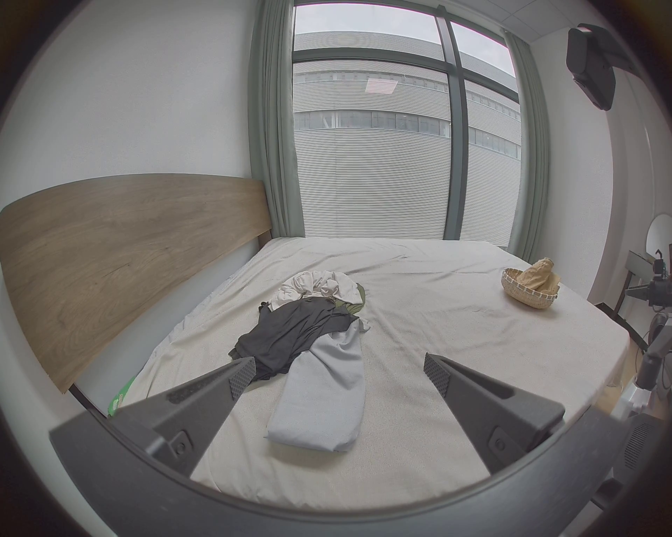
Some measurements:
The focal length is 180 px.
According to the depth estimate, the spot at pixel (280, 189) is 1.28 m from the camera.
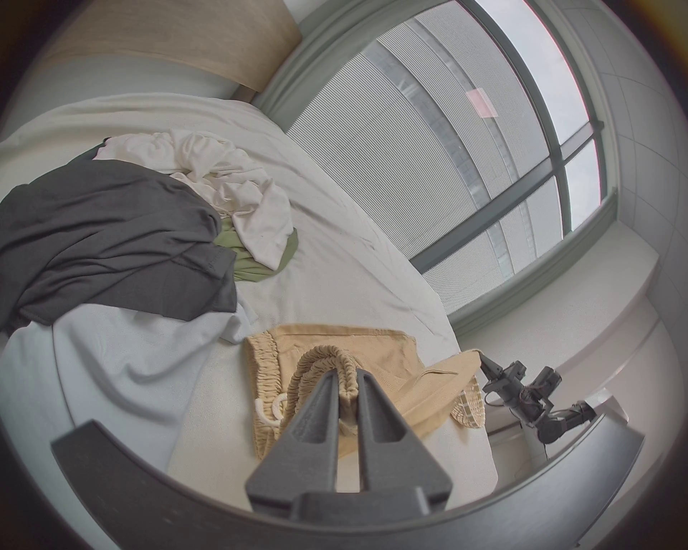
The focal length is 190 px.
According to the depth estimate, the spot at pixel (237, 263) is 0.22 m from the camera.
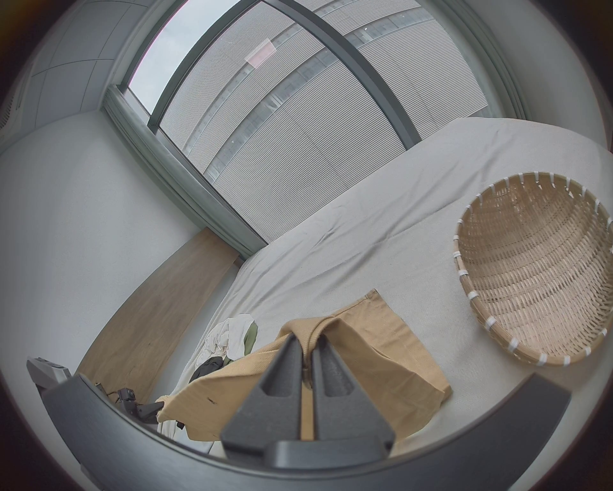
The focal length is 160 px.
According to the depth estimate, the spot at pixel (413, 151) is 0.71 m from the camera.
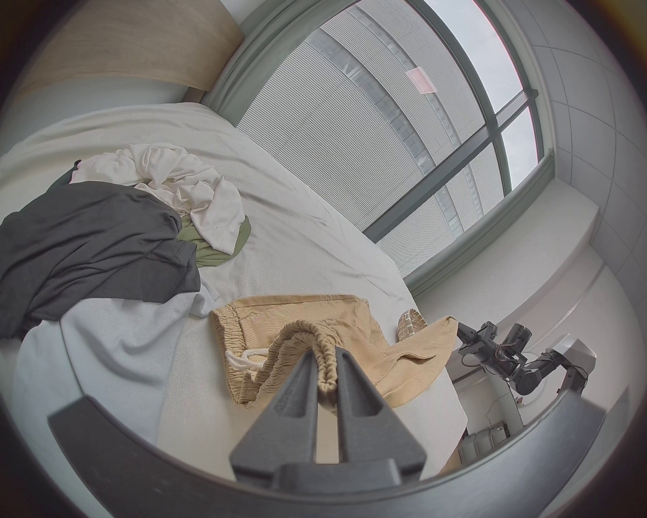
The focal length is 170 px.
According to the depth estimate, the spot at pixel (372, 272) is 0.85 m from the camera.
